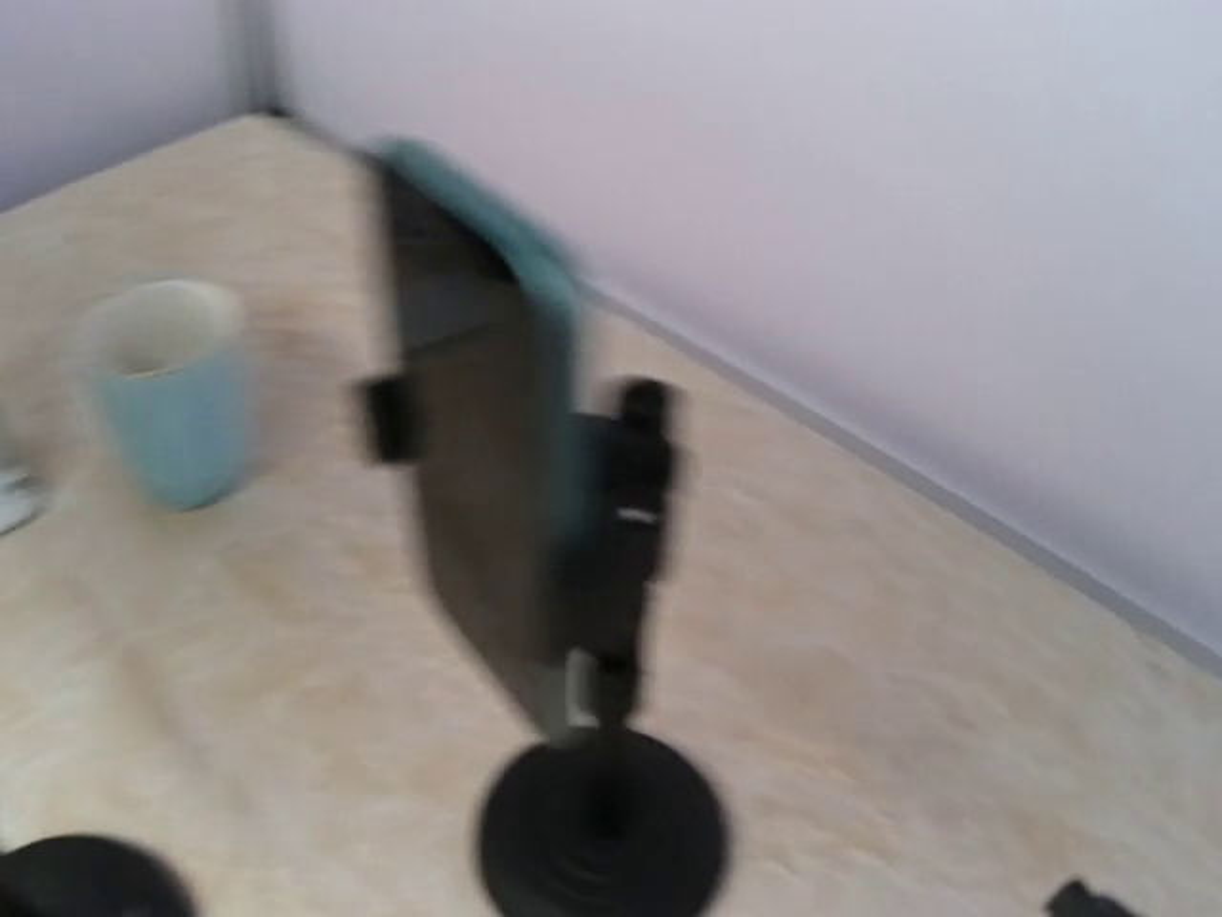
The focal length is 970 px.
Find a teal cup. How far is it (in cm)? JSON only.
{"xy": [155, 400], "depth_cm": 46.4}
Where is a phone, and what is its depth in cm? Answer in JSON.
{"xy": [485, 304], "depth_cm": 16.7}
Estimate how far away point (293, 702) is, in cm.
45.9
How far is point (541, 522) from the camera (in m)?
0.19
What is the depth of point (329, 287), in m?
0.70
